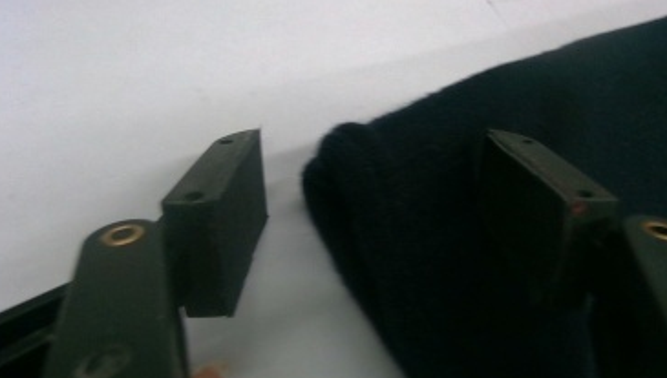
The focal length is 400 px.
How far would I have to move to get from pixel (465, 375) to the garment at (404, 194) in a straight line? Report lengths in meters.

0.041 m.

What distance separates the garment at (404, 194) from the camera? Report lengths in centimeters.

9.1 cm.

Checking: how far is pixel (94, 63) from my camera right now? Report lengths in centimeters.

11.5 cm.

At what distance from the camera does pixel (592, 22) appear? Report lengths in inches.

6.9 in.

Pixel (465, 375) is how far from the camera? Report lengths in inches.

3.3 in.

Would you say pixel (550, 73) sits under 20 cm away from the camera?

Yes.

